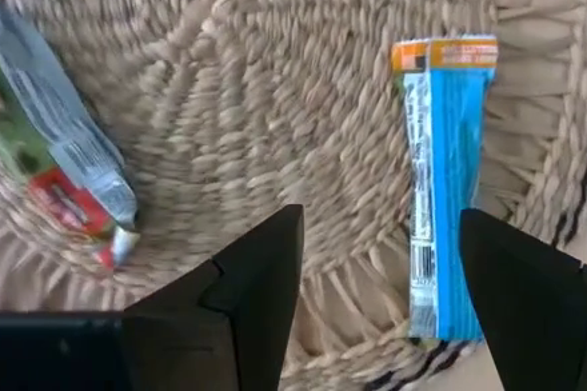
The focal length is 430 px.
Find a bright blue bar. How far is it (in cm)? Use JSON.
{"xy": [446, 178], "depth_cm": 17.0}
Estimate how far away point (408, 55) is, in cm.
17.8
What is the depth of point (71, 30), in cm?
18.3
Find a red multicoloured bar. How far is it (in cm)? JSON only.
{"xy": [42, 139], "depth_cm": 16.2}
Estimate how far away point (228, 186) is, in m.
0.19
